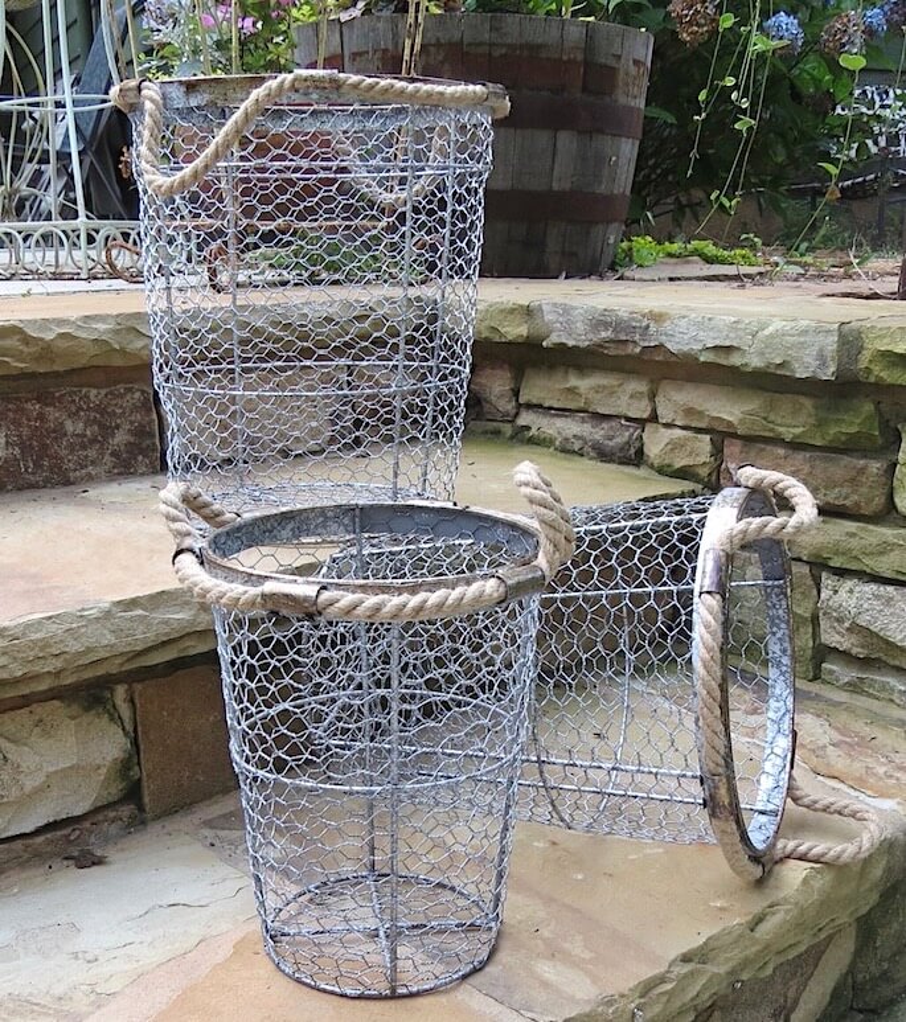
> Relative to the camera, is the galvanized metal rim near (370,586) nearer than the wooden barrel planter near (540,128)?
yes
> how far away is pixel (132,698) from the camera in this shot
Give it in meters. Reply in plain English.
In camera coordinates, pixel (132,698) has a depth of 1.879 m.
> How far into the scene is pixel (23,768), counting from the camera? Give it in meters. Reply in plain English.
The camera sees pixel (23,768) at a depth of 1.809 m.
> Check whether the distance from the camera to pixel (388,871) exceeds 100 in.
no
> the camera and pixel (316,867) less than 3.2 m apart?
yes
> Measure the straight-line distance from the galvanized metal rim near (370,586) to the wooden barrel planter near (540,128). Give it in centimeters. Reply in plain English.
Measured point to point, the galvanized metal rim near (370,586) and the wooden barrel planter near (540,128) are 161.4 cm apart.
